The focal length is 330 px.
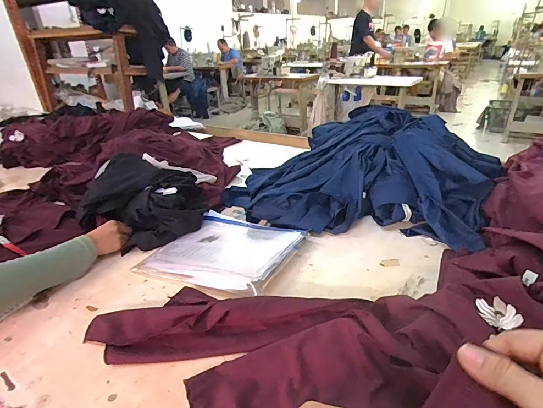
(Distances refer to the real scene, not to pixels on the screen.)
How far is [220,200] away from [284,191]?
214 millimetres

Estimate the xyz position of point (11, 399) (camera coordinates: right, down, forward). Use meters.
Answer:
(-0.371, 0.280, 0.496)

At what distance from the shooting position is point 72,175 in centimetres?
112.3

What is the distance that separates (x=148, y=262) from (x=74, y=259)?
0.482ft

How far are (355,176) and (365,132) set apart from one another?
0.587ft

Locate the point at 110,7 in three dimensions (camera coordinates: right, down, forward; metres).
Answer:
(-0.824, -1.011, 1.751)

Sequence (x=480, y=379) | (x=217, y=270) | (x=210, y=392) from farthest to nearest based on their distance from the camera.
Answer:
(x=217, y=270)
(x=210, y=392)
(x=480, y=379)

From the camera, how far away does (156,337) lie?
54.6 cm

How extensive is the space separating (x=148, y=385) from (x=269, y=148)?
3.857 feet

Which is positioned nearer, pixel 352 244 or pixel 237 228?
pixel 352 244

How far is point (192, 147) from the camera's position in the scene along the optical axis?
1.212 meters

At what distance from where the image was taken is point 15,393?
503 millimetres

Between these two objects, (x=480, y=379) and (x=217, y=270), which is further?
(x=217, y=270)

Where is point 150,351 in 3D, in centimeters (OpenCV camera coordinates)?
(-19.2, 23.5, 54.0)

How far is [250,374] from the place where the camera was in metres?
0.479

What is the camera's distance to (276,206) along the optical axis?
83.9cm

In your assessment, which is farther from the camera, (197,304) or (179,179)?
(179,179)

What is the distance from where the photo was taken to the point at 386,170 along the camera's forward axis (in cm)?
83.5

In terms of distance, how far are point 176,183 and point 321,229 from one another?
406 millimetres

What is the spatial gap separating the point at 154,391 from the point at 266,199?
48.5cm

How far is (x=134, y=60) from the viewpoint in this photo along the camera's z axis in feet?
6.521

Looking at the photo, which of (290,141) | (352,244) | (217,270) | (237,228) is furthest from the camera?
(290,141)

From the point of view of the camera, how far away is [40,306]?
0.660 metres
